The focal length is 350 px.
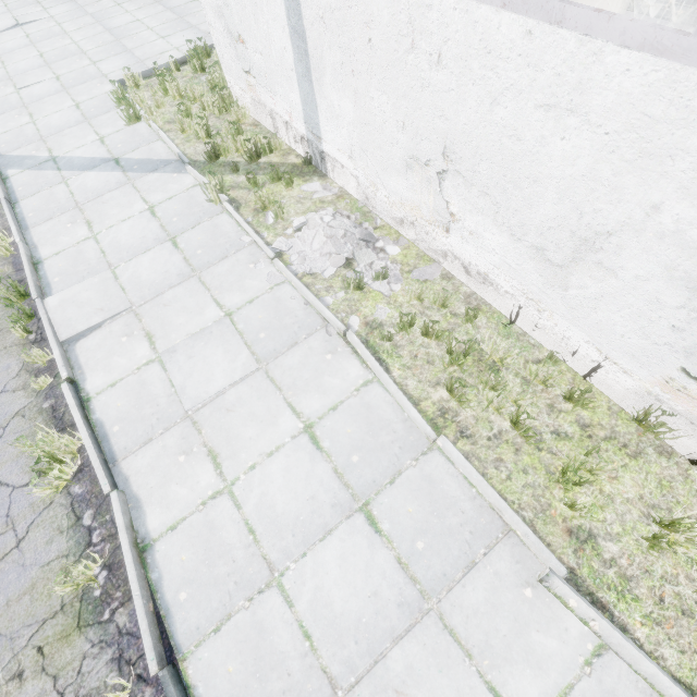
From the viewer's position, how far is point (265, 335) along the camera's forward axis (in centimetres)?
456

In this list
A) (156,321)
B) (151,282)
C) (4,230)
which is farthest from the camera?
(4,230)

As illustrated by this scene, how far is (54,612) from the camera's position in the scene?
3.22 m

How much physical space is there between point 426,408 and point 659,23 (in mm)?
3315

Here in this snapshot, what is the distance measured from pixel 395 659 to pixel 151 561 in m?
2.40

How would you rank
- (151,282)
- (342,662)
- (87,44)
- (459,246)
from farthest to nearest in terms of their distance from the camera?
(87,44) > (151,282) > (459,246) > (342,662)

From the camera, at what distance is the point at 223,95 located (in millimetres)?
7199

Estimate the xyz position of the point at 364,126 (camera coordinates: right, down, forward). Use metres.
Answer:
(0.21, -2.91, 4.57)

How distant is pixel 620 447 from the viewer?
354 centimetres

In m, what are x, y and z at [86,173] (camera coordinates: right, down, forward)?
(-5.10, -3.41, 6.79)

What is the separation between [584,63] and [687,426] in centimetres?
319

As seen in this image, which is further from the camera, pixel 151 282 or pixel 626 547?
pixel 151 282

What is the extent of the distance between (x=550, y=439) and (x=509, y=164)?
2.74 meters

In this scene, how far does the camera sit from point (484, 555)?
10.4 ft

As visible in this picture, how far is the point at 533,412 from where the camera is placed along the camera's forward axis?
378cm

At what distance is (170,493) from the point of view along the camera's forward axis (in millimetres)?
3668

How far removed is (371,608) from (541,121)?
4291 mm

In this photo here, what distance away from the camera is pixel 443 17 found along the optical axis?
293cm

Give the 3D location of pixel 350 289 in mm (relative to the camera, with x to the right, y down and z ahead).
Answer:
(22, -816, 4793)

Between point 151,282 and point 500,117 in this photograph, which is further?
point 151,282

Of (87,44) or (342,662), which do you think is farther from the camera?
(87,44)

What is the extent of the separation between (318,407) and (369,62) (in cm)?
390

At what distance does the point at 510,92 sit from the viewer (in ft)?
9.28
